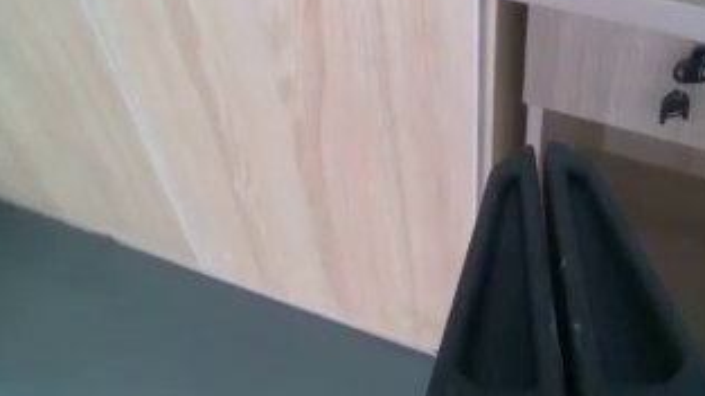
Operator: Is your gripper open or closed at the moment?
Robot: My gripper is closed.
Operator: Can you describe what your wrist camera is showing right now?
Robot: A pale wood-grain panel fills much of the view, with a plain dark grey surface along its lower edge. On the right is part of a piece of furniture with a light wood drawer front, a small black item hanging from it, and an open space below. My black gripper fingers are in front at the lower right.
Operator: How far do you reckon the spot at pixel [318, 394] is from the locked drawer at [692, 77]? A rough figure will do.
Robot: Close to 640 mm.
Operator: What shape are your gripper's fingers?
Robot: Tapered, like narrow triangles
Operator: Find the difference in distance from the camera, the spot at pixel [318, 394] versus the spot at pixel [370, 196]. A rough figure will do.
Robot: About 207 mm.
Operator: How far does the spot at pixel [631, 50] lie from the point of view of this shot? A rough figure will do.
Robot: Roughly 510 mm.
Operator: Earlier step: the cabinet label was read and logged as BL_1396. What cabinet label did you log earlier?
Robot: The cabinet label I logged was BL_1396.
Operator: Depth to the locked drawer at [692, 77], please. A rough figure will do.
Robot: Roughly 495 mm.
